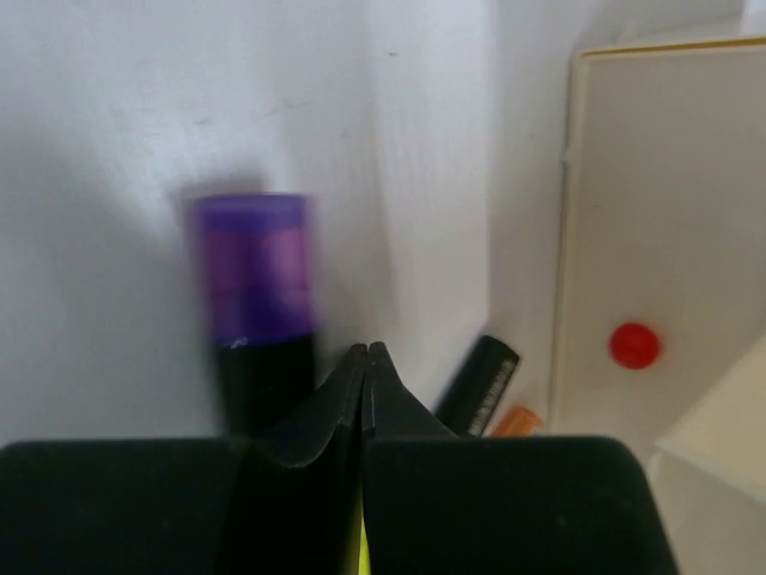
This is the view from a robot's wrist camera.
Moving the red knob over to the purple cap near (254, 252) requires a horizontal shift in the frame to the left.
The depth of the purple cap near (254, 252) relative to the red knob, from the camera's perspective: closer.
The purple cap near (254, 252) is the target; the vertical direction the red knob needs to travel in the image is up.
